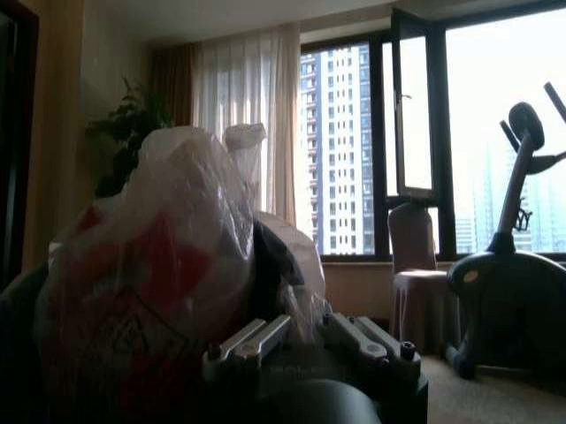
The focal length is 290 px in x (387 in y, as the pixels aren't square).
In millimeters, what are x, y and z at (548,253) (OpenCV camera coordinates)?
(2235, 218, 2407)

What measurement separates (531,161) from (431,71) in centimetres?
140.2

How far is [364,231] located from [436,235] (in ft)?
2.161

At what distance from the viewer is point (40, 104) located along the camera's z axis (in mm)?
2371

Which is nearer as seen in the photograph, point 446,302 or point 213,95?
point 446,302

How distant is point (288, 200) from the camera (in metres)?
2.827

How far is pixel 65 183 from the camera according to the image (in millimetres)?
2288

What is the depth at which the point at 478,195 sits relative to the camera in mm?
2652

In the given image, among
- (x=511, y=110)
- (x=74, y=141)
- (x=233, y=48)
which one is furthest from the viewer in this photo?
(x=233, y=48)

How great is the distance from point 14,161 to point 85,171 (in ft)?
1.615

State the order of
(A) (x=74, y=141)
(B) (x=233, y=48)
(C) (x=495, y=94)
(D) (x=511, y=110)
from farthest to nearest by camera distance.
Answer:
1. (B) (x=233, y=48)
2. (C) (x=495, y=94)
3. (A) (x=74, y=141)
4. (D) (x=511, y=110)

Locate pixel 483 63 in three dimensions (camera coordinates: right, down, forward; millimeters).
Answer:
(1938, -1144, 2774)

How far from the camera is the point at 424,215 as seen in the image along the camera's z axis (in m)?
2.553

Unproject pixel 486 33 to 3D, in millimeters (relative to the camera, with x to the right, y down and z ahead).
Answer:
(1985, -1373, 2790)

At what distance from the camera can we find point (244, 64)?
3.152 metres

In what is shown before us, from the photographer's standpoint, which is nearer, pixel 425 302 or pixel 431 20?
pixel 425 302

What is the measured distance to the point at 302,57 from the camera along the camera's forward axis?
3197 millimetres

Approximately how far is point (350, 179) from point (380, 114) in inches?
23.58

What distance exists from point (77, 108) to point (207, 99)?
1246 millimetres

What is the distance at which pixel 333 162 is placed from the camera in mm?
3012

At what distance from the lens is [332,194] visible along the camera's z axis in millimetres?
2986

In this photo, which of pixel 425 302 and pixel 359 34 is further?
pixel 359 34

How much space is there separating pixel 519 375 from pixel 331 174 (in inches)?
75.89
